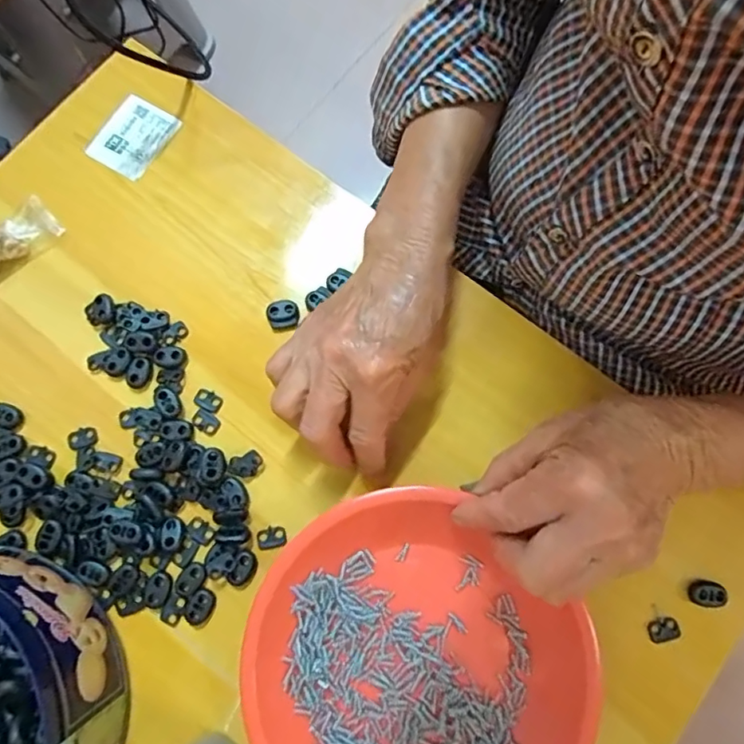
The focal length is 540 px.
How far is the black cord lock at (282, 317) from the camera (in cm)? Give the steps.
Edge pixels: (265, 315), (300, 315)
True size ≈ 2.4 cm
Apparent size = 300 - 265 = 35 px
Depth = focal length × true size / apparent size = 540 × 2.4 / 35 = 37.0 cm
